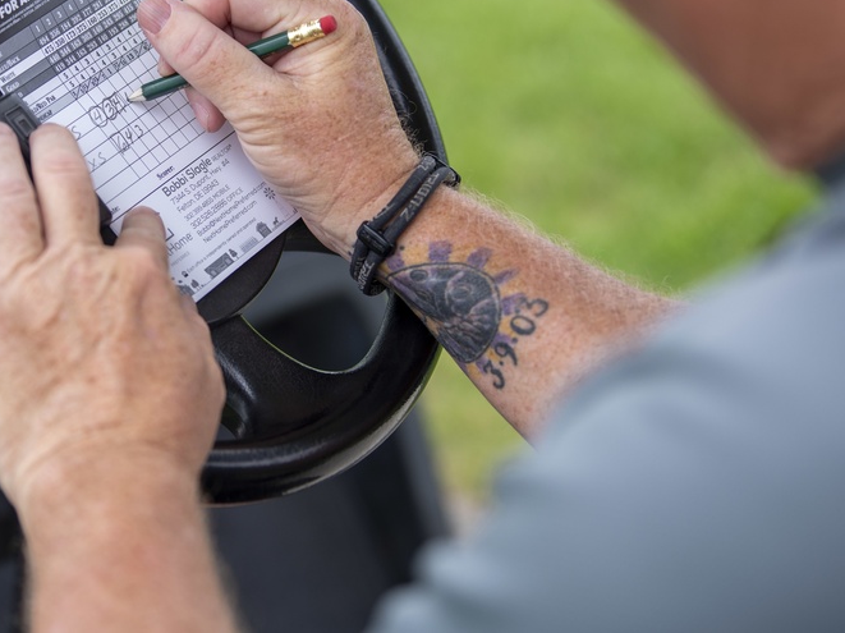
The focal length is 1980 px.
(1) what is distance of the black beaded bracelet to the camera
A) 167.0 cm
B) 56.0 cm
C) 116.0 cm
D) 80.6 cm
Solution: D
(2) Estimate depth: the golf scorecard.
A) 78.3 cm
B) 48.3 cm
Solution: A
(3) Does the camera see the spot at pixel 772,458 from a shorter distance than the spot at pixel 30,241?
A) Yes
B) No
Solution: A
(4) Tell me the distance between the camera and the spot at pixel 494,275.
A) 80.3 cm
B) 38.2 cm
Solution: A
(5) Estimate, in the real 3D scene, the distance from the pencil at 255,49 to the black beaded bracelet at 395,221.
A) 9.1 cm
B) 6.0 cm
Solution: A
(6) Distance from camera to the pencil: does it exceed 30 cm?
A) Yes
B) No
Solution: A
(7) Looking at this photo, what's the depth of the spot at pixel 464,247?
A) 189.0 cm
B) 123.6 cm
C) 80.8 cm
Solution: C
